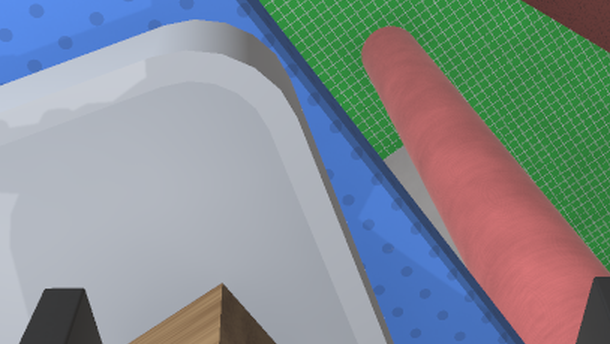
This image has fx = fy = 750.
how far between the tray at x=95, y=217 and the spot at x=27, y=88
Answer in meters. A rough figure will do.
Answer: 0.05
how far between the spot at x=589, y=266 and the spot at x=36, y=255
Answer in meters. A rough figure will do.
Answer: 0.40
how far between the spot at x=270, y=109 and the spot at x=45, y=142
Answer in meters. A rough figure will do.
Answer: 0.07
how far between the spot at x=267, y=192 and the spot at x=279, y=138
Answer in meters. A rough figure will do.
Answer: 0.04
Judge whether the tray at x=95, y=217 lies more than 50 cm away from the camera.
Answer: no
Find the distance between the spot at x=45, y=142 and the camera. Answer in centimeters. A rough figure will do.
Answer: 21
